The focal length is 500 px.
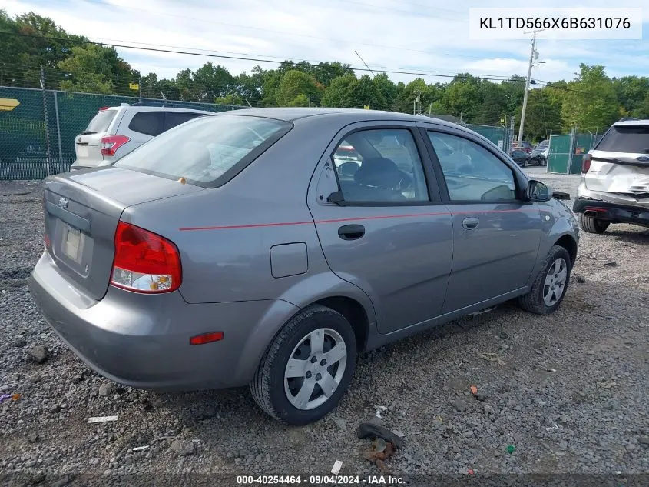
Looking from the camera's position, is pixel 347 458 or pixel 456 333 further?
pixel 456 333

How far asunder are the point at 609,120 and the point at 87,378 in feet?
196

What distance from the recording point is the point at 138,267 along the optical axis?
2201mm

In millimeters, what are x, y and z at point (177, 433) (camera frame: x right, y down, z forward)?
(-784, 1014, 2670)

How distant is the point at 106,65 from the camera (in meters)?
53.1

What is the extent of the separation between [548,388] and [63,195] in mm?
3208

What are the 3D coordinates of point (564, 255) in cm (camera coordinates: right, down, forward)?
(222, 11, 461)

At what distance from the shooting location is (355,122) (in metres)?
3.04

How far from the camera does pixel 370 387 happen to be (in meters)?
3.23

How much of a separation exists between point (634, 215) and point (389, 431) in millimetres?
6242

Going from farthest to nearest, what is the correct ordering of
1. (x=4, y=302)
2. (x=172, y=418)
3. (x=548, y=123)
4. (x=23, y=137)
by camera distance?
(x=548, y=123) → (x=23, y=137) → (x=4, y=302) → (x=172, y=418)

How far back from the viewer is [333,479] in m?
2.40

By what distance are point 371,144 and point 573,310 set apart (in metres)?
2.97

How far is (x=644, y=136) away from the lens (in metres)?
7.25

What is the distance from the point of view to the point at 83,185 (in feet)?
8.64

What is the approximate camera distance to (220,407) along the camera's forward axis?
2922 mm

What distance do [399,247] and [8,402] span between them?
242 cm

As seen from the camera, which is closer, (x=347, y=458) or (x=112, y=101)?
(x=347, y=458)

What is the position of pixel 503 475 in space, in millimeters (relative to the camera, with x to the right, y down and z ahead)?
(889, 1149, 2482)

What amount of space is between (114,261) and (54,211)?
851 mm

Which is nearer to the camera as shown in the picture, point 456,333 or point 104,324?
point 104,324

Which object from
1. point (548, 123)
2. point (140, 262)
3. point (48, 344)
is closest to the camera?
point (140, 262)

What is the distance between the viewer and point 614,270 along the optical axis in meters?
6.28
